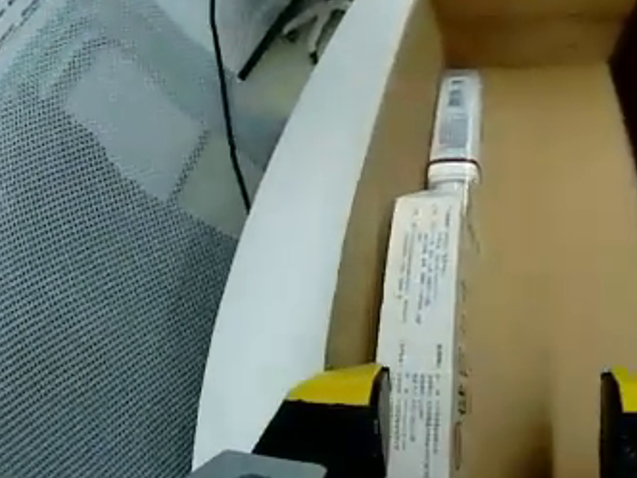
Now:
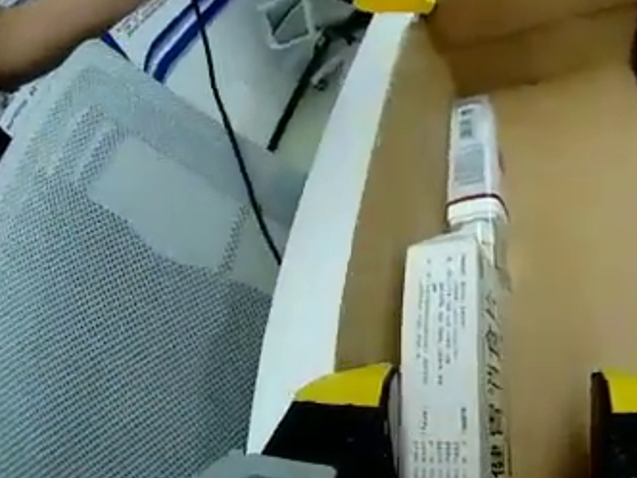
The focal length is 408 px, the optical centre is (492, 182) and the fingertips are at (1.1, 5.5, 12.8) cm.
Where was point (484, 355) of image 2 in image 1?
[458, 301]
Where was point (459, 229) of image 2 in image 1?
[439, 186]
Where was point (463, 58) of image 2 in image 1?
[457, 33]
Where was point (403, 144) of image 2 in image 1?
[401, 103]
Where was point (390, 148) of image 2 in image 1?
[392, 104]
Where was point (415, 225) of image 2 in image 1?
[402, 178]
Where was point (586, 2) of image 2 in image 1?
[582, 5]
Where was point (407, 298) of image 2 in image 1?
[393, 244]
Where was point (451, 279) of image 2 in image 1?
[435, 230]
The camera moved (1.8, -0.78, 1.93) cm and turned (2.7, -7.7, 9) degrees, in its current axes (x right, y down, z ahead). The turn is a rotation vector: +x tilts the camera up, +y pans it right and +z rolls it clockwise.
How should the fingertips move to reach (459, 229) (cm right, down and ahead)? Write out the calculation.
In image 1: (439, 186)
Lens distortion: small
With the camera's turn undone = (439, 186) rotated by (-2.7, 7.7, -9) degrees = (497, 209)
Parallax in x = 497 - 459 = 38 px
Pixels from centre = 497 - 492 = 5 px
Depth = (focal length * move right - pixels from centre * move ahead) / parallax = (408 * 1.8 - 5 * 1.93) / 38 = (734.4 - 9.65) / 38 = 724.75 / 38 = 19.1 cm
Right of the camera = (x - centre x) * depth / focal length = (459 - 492) * 19.1 / 408 = -1.5 cm
Down from the camera = (y - centre y) * depth / focal length = (229 - 182) * 19.1 / 408 = 2.2 cm
From the fingertips = (right, down, depth) - fingertips = (-1.5, 2.2, 19.1) - (1.1, 5.5, 12.8) = (-2.6, -3.3, 6.3) cm
Between the fingers? no
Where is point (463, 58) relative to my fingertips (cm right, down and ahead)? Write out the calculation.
In image 1: (457, 33)
Lens distortion: small
With the camera's turn undone = (457, 33) rotated by (-2.7, 7.7, -9) degrees = (491, 58)
Parallax in x = 491 - 463 = 28 px
Pixels from centre = 491 - 492 = -1 px
Depth = (focal length * move right - pixels from centre * move ahead) / parallax = (408 * 1.8 - (-1) * 1.93) / 28 = (734.4 - (-1.93)) / 28 = 736.33 / 28 = 26.3 cm
Right of the camera: about -2.0 cm
Down from the camera: about -8.3 cm
From the fingertips = (right, down, depth) - fingertips = (-2.0, -8.3, 26.3) - (1.1, 5.5, 12.8) = (-3.1, -13.8, 13.5) cm
Between the fingers? no
